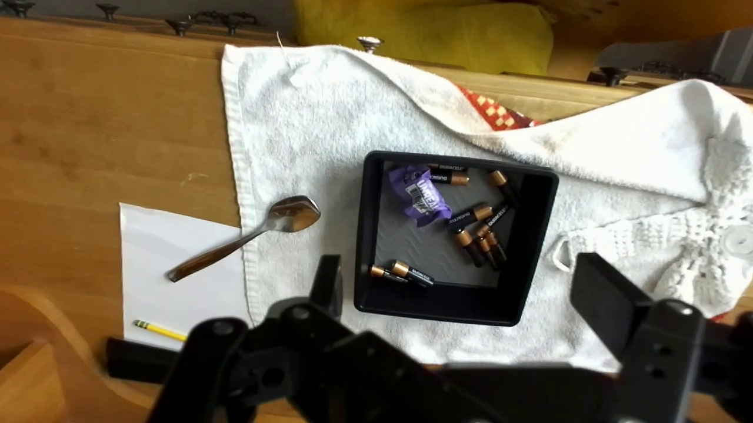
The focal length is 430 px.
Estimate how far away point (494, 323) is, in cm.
44.3
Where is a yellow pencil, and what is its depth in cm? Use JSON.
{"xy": [145, 325], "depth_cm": 53.6}
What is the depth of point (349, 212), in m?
0.451
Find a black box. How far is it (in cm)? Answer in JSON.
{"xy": [485, 303], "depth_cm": 46.1}
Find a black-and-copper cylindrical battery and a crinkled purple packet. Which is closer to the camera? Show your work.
Black-and-copper cylindrical battery: pixel (401, 269), depth ≈ 46.1 cm
Crinkled purple packet: pixel (414, 188), depth ≈ 40.0 cm
Depths: 40.0 < 46.1
Answer: crinkled purple packet
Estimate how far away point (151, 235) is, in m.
0.482
